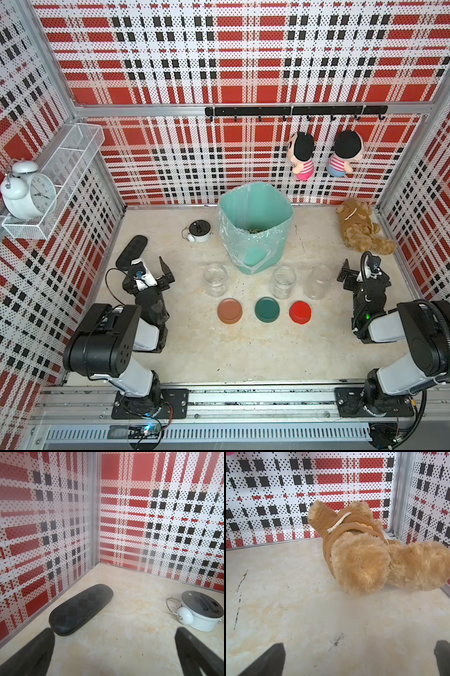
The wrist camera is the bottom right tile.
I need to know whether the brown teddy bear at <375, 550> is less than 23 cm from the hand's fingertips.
Yes.

